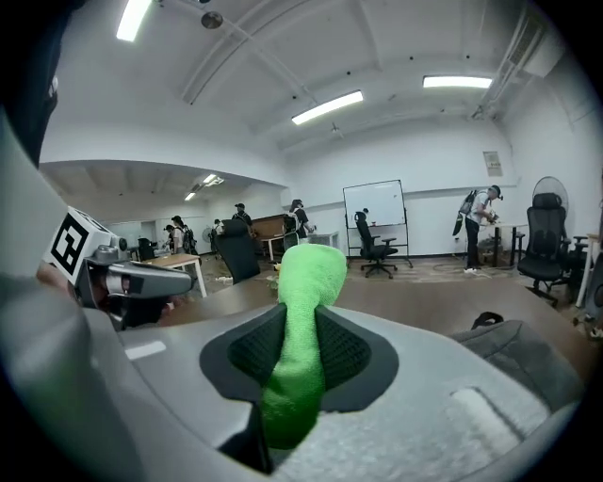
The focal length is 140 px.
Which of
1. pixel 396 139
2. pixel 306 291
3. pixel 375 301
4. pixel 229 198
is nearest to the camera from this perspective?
pixel 306 291

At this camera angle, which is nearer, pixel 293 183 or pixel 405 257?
pixel 405 257

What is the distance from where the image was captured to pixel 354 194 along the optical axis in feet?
9.04

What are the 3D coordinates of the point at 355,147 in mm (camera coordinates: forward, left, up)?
(2819, -1232, 1996)

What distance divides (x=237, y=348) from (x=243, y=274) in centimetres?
133.2

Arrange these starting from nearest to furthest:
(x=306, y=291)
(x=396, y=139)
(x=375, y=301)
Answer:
(x=306, y=291), (x=375, y=301), (x=396, y=139)

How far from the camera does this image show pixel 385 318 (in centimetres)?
29.9

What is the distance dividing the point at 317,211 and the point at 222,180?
3.14 meters

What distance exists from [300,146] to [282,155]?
0.54m

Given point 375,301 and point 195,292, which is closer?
point 375,301

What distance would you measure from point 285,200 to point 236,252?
2755 mm

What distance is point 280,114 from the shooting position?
233.6cm

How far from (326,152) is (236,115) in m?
2.17

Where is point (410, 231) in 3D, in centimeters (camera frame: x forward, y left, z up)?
(250.9, -223.9, 8.0)

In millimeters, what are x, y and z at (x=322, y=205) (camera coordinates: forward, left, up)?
(3528, -538, 744)

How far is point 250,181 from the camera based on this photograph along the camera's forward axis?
9.448ft

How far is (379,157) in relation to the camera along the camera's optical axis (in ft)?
8.53

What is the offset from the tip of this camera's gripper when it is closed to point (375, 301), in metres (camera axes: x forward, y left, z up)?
(0.279, -0.235, -0.153)

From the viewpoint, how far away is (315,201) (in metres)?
3.54

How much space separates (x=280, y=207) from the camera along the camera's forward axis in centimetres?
414.0

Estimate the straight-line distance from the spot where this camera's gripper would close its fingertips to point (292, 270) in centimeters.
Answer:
2.5

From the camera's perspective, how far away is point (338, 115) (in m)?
2.34

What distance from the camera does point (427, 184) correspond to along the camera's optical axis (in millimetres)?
2172

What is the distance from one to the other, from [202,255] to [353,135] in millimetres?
6630

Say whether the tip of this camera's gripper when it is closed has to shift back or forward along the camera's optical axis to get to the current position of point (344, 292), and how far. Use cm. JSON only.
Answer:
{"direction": "forward", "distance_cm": 37.2}

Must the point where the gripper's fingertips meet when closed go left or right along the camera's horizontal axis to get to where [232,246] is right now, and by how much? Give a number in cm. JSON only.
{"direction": "left", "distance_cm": 62.8}

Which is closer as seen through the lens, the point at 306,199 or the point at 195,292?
the point at 195,292
